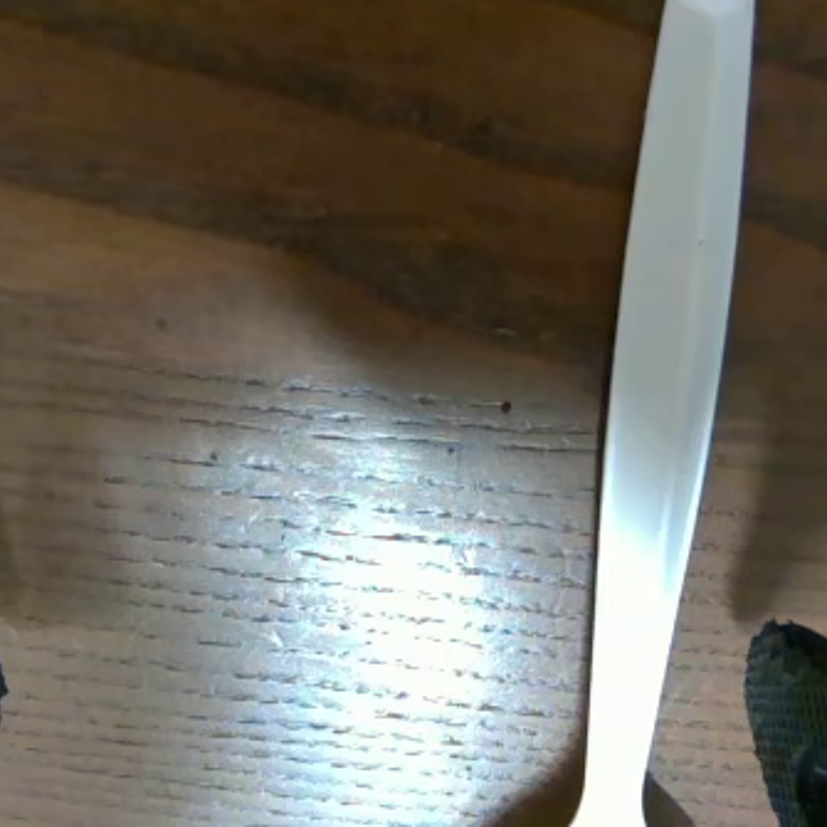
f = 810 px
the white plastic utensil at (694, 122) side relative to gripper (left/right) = right
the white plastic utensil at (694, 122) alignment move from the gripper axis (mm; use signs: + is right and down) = [33, -61]
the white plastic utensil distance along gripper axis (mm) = 11
